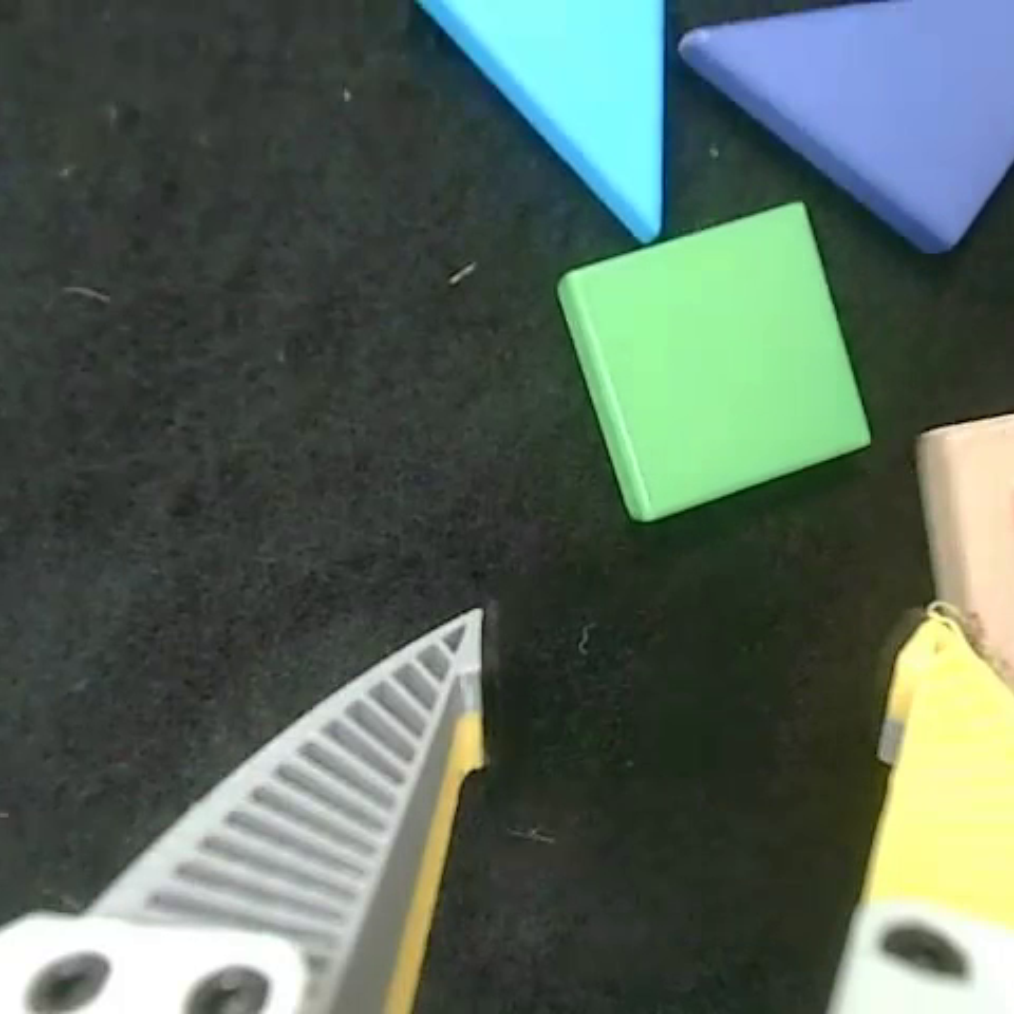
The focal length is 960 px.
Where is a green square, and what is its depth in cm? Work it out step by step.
Pixel: (719, 360)
Endpoints: (678, 239), (754, 485)
Size in the image = √((754 − 678)² + (485 − 239)²) = 257 px
True size ≈ 3.5 cm
Depth = focal length × true size / size in the image = 960 × 3.5 / 257 = 13.1 cm
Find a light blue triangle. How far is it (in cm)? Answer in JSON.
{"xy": [567, 77], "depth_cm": 12.5}
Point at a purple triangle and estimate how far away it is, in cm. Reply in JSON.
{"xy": [907, 98], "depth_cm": 13.1}
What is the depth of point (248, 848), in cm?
8.9
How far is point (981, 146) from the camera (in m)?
0.133
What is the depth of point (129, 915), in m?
0.081
